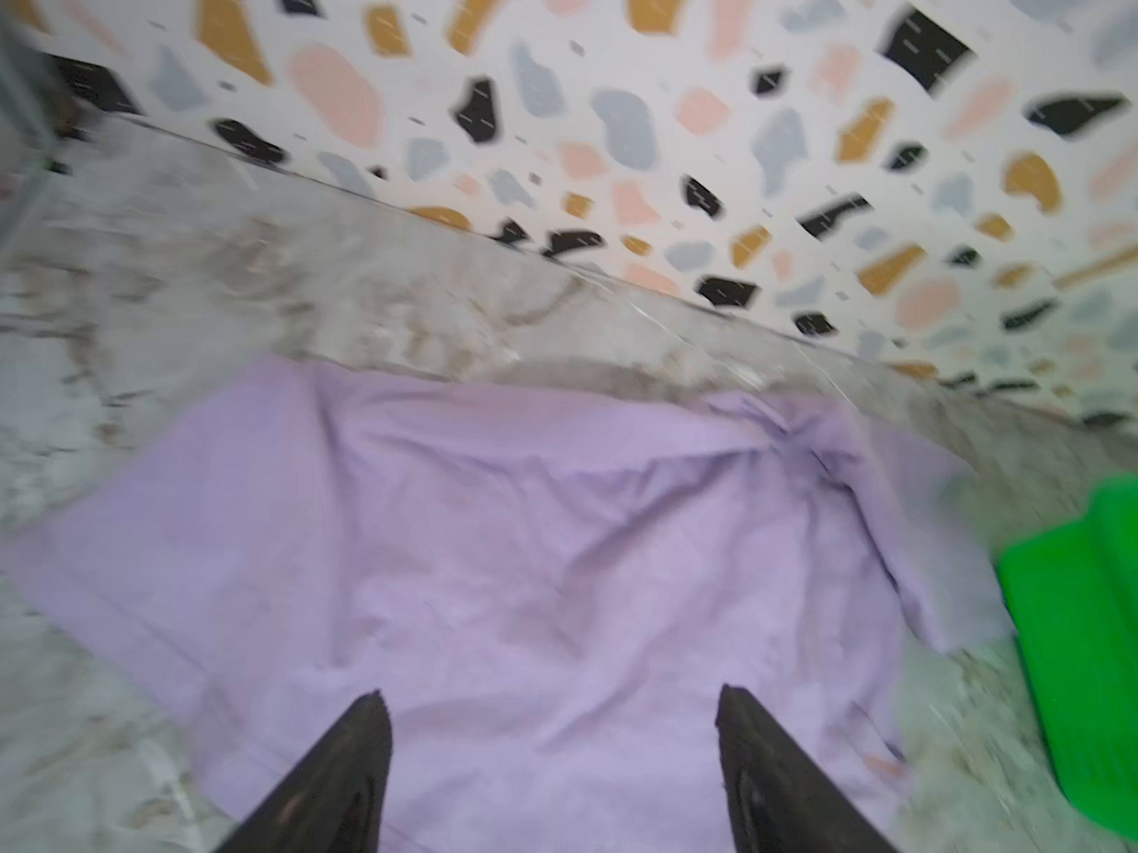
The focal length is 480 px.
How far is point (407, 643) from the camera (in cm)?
27.2
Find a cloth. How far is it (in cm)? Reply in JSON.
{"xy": [544, 561], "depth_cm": 31.0}
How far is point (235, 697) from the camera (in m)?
0.243
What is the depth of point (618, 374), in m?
0.376
